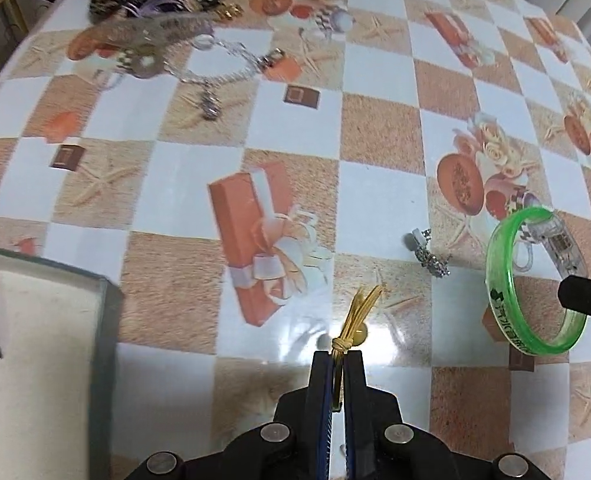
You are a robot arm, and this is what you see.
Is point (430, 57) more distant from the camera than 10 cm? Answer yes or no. yes
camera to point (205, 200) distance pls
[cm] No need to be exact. 22
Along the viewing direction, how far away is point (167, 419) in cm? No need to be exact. 17
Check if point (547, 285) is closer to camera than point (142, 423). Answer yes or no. no
